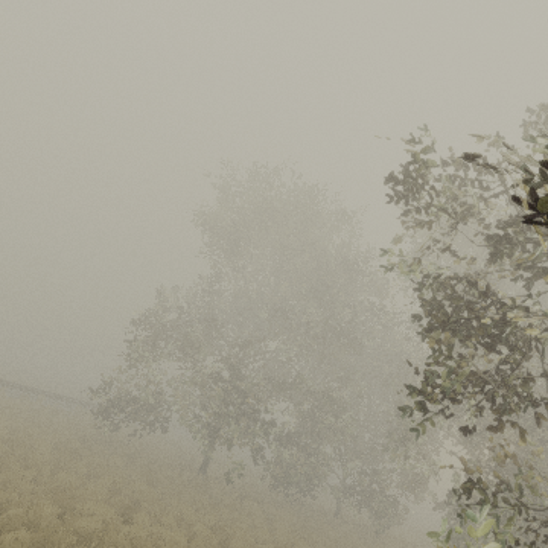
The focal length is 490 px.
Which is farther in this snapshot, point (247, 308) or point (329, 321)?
point (247, 308)

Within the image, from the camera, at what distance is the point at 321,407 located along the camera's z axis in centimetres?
2508

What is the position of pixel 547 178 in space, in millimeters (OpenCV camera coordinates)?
(1802, -625, 2956)

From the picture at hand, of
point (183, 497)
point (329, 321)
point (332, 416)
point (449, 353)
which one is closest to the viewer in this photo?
point (449, 353)

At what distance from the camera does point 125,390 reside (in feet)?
87.9

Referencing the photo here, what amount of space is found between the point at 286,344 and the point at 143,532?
11775 millimetres

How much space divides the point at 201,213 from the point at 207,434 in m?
11.6

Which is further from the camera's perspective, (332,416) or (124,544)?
(332,416)

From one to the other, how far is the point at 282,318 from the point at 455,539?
11604 millimetres

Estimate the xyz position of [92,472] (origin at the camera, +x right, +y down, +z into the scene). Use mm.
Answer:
(-6149, 6746, 18933)

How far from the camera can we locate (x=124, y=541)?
12.3 m

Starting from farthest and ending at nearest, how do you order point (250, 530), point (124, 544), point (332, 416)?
1. point (332, 416)
2. point (250, 530)
3. point (124, 544)

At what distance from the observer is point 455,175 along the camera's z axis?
26.3 ft

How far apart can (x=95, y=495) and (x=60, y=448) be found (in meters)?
6.33

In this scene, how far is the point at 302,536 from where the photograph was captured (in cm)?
1948

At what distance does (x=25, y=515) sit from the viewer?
11.5 meters

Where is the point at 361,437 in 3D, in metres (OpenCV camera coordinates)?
(5.83, 10.23, 32.19)

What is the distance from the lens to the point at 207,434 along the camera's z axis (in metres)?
23.6

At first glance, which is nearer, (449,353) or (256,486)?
(449,353)

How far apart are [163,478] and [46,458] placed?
204 inches

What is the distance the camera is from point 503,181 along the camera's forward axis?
24.6 ft

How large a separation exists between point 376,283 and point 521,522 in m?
14.0
